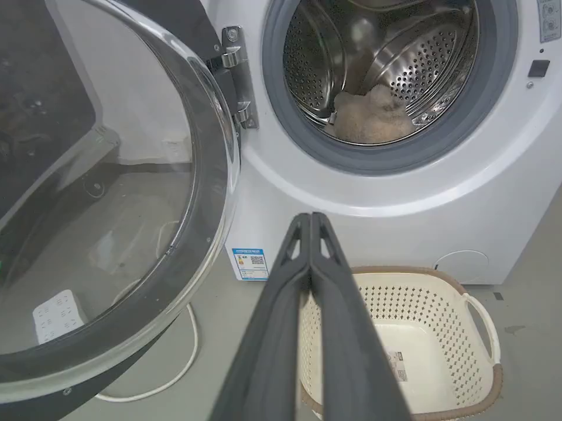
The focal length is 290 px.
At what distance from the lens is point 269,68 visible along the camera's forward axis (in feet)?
1.31

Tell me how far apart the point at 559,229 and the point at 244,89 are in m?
0.91

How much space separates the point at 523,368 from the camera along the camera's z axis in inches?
18.82

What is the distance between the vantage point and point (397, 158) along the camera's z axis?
17.83 inches

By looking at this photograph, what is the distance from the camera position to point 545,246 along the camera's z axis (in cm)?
66.7

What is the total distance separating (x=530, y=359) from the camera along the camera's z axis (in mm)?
485

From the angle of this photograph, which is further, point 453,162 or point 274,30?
point 453,162

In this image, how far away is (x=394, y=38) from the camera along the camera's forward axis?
0.65 metres

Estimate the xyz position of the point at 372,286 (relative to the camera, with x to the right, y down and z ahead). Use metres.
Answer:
(0.178, 0.149, 0.542)

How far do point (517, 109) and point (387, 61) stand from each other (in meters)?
0.40

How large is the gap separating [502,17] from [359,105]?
1.096ft

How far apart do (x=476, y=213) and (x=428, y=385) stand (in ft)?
1.06

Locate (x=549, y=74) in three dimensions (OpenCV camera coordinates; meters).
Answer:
(0.363, -0.185, 0.330)

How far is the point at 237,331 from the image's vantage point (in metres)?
0.63

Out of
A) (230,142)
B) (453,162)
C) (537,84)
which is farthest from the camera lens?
(453,162)

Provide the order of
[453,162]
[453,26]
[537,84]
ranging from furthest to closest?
[453,26]
[453,162]
[537,84]

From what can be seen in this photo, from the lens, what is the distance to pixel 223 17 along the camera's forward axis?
37.0cm

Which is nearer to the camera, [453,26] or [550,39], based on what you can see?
[550,39]

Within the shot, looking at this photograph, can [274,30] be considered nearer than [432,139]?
Yes

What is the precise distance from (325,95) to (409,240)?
462 mm

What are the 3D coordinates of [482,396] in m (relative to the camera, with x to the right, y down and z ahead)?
(0.273, 0.255, 0.354)

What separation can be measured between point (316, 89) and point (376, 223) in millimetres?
438

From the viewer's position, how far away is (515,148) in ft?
1.29
